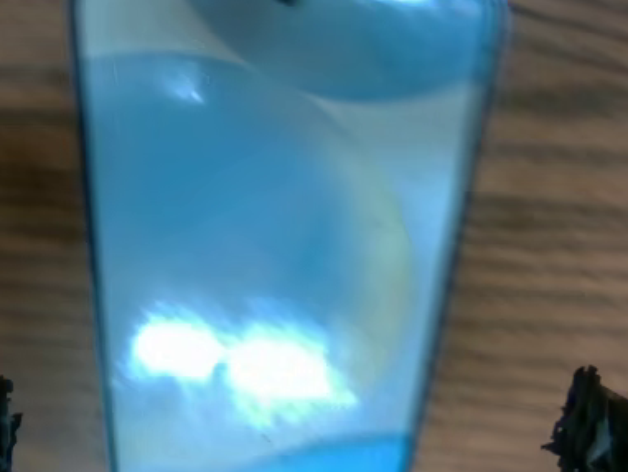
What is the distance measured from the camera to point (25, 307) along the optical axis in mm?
119

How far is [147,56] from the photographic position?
9.8cm

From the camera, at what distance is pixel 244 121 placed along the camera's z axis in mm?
105

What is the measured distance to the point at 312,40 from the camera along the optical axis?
10.1cm

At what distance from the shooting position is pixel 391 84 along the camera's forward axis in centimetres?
10.6

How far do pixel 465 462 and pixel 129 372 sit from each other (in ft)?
0.309

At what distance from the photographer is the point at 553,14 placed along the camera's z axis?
4.12 inches

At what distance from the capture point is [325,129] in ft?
0.353

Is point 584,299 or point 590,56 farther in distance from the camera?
point 584,299

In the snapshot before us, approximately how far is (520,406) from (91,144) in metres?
0.123

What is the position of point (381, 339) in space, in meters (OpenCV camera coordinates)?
(0.016, 0.024, 0.129)

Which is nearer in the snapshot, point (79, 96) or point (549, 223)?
point (79, 96)

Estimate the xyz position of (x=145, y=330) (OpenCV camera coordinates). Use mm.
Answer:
(-39, 22, 122)

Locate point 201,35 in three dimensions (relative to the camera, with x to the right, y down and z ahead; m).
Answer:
(-0.021, -0.038, 0.098)

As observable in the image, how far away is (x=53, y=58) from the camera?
0.323 feet

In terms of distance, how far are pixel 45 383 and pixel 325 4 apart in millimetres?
109

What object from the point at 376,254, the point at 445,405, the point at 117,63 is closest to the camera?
the point at 117,63

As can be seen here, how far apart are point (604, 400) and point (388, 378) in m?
0.052

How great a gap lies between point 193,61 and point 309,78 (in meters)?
0.022

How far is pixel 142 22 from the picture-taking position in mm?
96

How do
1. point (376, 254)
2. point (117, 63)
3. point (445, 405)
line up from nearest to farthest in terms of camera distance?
1. point (117, 63)
2. point (376, 254)
3. point (445, 405)

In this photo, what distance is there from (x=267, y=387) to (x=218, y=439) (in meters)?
0.021
